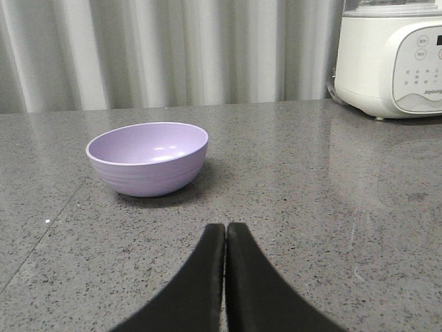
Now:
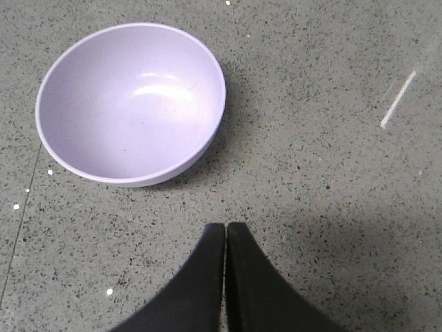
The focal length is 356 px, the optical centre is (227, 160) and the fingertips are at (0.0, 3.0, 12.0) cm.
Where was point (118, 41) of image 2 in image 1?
[144, 130]
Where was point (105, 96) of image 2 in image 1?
[129, 155]
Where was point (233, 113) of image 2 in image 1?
[215, 175]
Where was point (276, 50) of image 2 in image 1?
[243, 152]
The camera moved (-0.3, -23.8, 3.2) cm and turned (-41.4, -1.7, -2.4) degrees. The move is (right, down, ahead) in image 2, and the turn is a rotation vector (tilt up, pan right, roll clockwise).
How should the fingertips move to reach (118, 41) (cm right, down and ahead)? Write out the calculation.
Match in image 1: (144, 130)
Lens distortion: small
Without the rotation = (144, 130) rotated by (41.4, 1.7, 2.4) degrees = (131, -215)
Shift in y = -215 − 41 = -256 px
Pixels from centre = -215 − 160 = -375 px
Depth = (focal length × move down − pixels from centre × move ahead) ÷ shift = (356 × (-23.8) − (-375) × 3.2) ÷ (-256) = (-8472.8 − (-1200)) ÷ (-256) = -7272.8 ÷ (-256) = 28.4 cm
Right of the camera = (x − centre x) × depth ÷ focal length = (118 − 227) × 28.4 ÷ 356 = -8.7 cm
Down from the camera = (y − centre y) × depth ÷ focal length = (41 − 160) × 28.4 ÷ 356 = -9.5 cm
Offset = (right, down, depth) − fingertips = (-8.7, -9.5, 28.4) − (0.0, 3.0, 12.0) = (-8.7, -12.5, 16.4) cm
Would the fingertips close on that exact spot? no
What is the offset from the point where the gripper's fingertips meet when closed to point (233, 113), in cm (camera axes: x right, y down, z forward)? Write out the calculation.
Match in image 1: (215, 175)
Lens distortion: small
Without the rotation = (215, 175) rotated by (41.4, 1.7, 2.4) degrees = (230, -128)
Shift in y = -128 − 113 = -241 px
Pixels from centre = -128 − 160 = -288 px
Depth = (focal length × move down − pixels from centre × move ahead) ÷ shift = (356 × (-23.8) − (-288) × 3.2) ÷ (-241) = (-8472.8 − (-921.6)) ÷ (-241) = -7551.2 ÷ (-241) = 31.3 cm
Right of the camera = (x − centre x) × depth ÷ focal length = (233 − 227) × 31.3 ÷ 356 = 0.5 cm
Down from the camera = (y − centre y) × depth ÷ focal length = (113 − 160) × 31.3 ÷ 356 = -4.1 cm
Offset = (right, down, depth) − fingertips = (0.5, -4.1, 31.3) − (0.0, 3.0, 12.0) = (0.5, -7.1, 19.3) cm
Would the fingertips close on that exact spot? no
